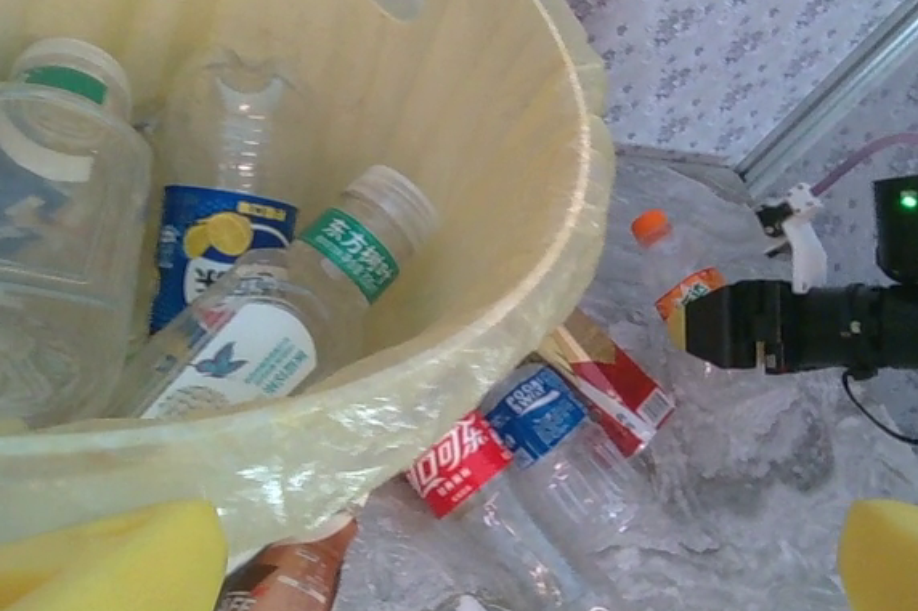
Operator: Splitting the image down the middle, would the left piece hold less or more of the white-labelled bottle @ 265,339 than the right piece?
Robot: More.
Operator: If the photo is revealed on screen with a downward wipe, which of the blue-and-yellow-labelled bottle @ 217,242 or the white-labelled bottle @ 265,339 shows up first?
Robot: The blue-and-yellow-labelled bottle.
